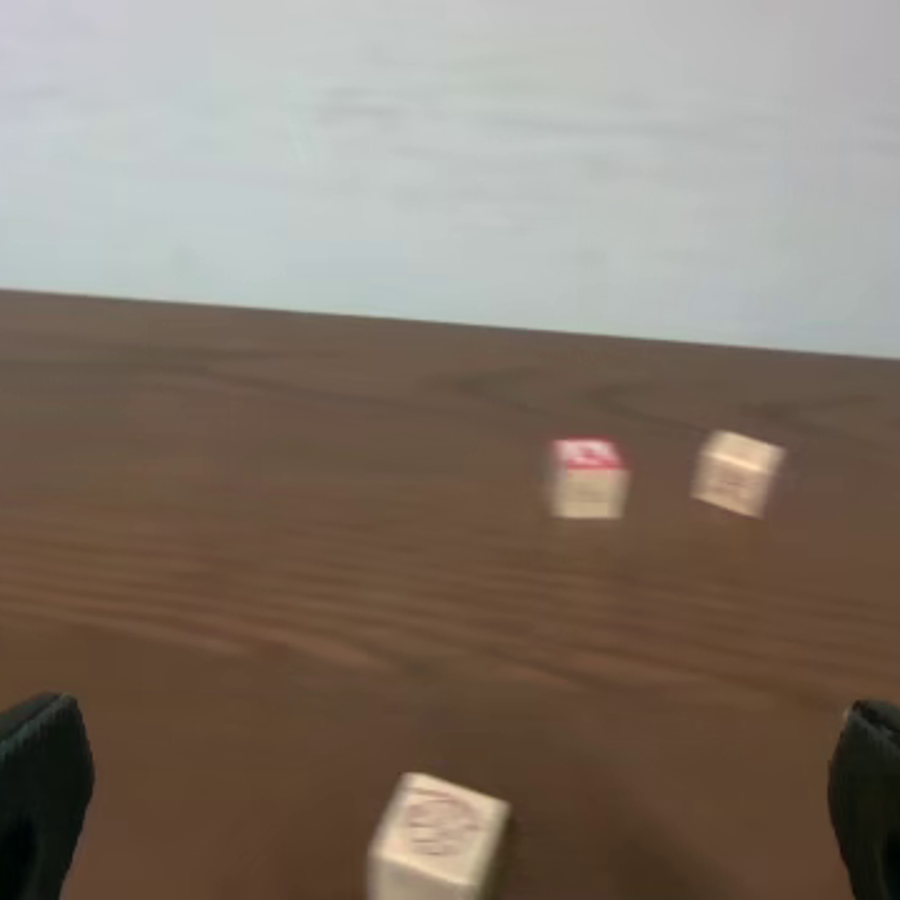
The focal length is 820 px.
### To place the numbered block at column 738, row 461 at the cube at column 588, row 476, which direction across the image would it travel, left or right?
left

### Would the gripper fingertips undershoot the numbered block at column 738, row 461 given a forward move of 20 cm?
yes

